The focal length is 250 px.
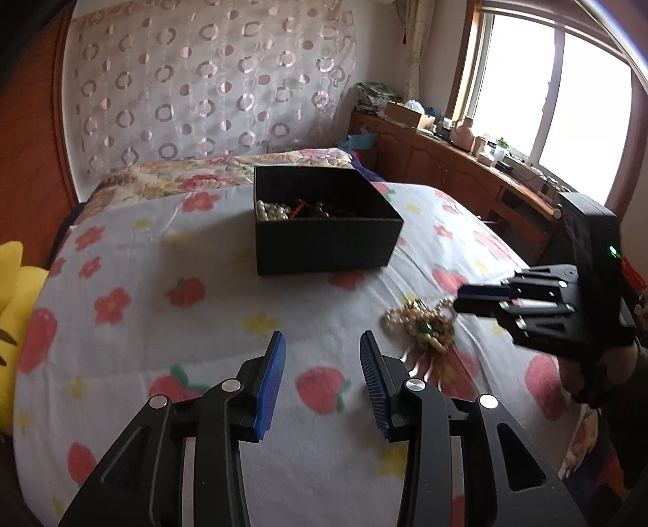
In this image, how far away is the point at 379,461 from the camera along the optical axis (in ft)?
0.381

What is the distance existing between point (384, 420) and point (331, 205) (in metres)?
0.267

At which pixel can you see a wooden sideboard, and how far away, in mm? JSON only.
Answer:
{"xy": [457, 170], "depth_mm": 1221}

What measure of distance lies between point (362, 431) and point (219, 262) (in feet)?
0.607

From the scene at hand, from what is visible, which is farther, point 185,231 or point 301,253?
point 185,231

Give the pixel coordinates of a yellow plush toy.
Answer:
[15,292]

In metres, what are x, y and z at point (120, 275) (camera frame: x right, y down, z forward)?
(-0.200, 0.000, 0.185)

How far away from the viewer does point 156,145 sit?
1.384m

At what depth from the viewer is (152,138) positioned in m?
1.329

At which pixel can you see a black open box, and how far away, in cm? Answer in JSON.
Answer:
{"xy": [324, 226], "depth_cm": 19.0}

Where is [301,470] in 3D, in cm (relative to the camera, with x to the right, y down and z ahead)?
(-1.2, 10.9, 10.9)

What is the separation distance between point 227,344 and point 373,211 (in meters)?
0.194

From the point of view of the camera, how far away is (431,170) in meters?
1.399

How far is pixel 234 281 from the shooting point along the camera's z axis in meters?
0.205

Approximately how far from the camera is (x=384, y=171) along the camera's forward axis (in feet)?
5.838

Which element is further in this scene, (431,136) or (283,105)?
(283,105)

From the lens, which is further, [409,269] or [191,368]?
[409,269]

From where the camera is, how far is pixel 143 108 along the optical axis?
1.125 metres

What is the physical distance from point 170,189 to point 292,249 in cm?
93.9

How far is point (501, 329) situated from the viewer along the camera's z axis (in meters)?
0.206

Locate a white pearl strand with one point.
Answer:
[272,211]
